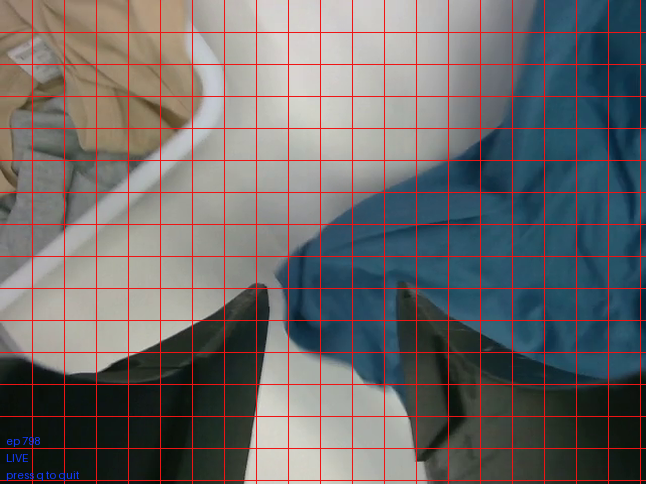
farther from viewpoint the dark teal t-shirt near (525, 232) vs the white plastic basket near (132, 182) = The dark teal t-shirt
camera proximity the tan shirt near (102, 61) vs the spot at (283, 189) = The tan shirt near (102, 61)
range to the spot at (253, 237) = 35 cm
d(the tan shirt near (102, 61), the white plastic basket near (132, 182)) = 10 cm
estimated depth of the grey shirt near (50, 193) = 31 cm
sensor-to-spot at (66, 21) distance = 26 cm
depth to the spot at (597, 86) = 31 cm
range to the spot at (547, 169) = 32 cm
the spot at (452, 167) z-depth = 32 cm
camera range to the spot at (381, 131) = 34 cm
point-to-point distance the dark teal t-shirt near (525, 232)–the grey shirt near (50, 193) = 38 cm
